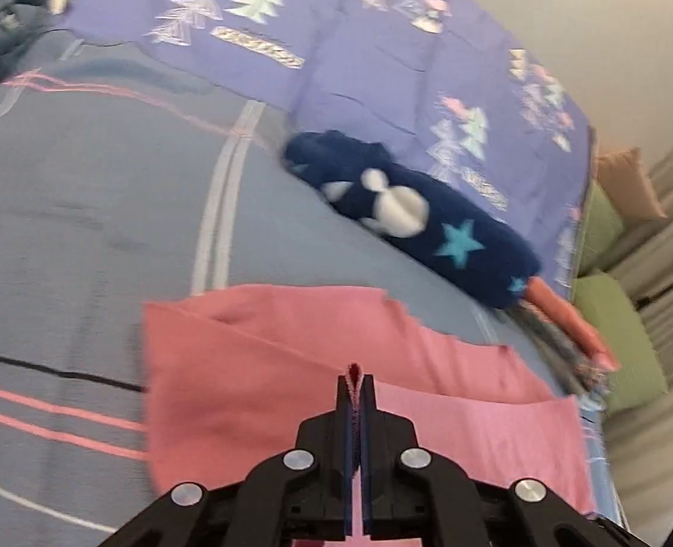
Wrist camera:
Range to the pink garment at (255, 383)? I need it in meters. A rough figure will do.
about 0.18 m
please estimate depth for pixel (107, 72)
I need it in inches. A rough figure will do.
about 13 in
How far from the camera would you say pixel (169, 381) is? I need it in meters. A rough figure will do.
about 0.15 m
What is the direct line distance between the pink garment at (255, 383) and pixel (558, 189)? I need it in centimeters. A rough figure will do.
about 114 cm
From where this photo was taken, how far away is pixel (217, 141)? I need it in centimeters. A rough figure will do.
about 34 cm
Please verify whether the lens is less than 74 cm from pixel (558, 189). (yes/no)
no
